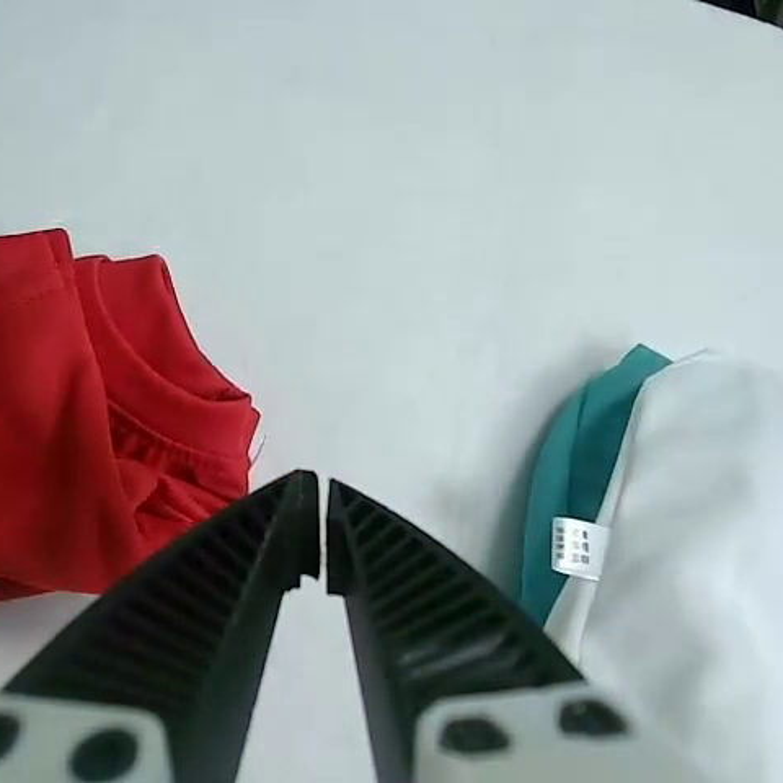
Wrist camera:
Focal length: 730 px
teleop here, will the small white tag fit between the pads at 3 centimetres open?
yes
Next, the distance between the small white tag at (571, 547) and the teal collar at (571, 473). Don't use digits.
four centimetres
I'd like the distance from the camera to the teal collar. Don't use digits.
twenty-three centimetres
